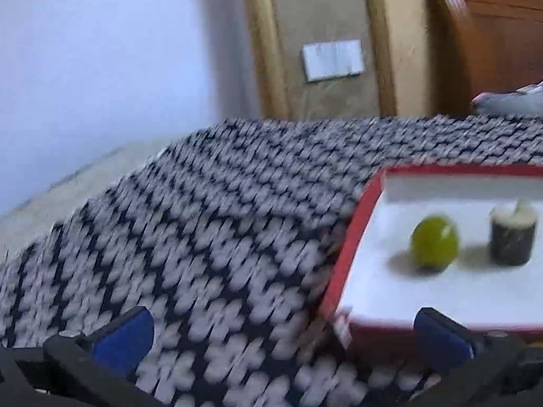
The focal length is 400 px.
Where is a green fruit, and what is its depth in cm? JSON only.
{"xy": [433, 238], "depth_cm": 24.3}
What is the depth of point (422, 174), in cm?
32.5
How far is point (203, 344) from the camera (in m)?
0.22
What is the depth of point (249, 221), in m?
0.36
